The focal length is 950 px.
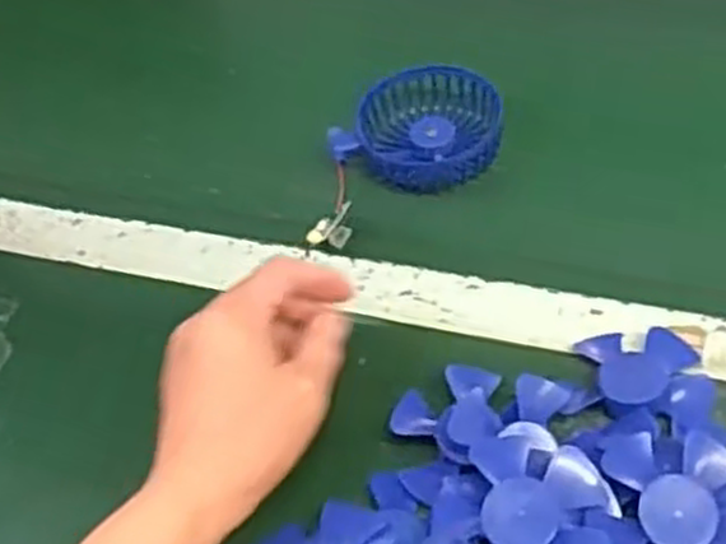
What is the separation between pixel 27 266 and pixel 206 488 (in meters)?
0.23

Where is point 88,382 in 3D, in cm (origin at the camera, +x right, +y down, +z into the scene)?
(-14.7, 5.8, 53.5)

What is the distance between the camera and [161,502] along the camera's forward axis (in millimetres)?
390

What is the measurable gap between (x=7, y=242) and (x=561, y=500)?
0.37 meters

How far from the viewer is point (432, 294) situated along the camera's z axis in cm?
51.3

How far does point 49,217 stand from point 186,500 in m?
0.27

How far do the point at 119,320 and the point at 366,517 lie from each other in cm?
19.7

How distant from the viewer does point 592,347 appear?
0.47m

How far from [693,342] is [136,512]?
0.27 m

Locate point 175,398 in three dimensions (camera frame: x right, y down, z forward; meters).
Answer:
(-0.079, 0.053, 0.418)

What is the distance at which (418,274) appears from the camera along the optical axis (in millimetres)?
522

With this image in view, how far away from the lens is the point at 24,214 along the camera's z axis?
600 millimetres

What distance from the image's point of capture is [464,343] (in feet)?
1.63

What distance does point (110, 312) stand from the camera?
54.7 cm

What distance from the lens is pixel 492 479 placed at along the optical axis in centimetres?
40.6

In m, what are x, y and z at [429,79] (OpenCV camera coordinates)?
(0.044, -0.123, 0.594)

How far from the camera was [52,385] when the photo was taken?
53.5 cm
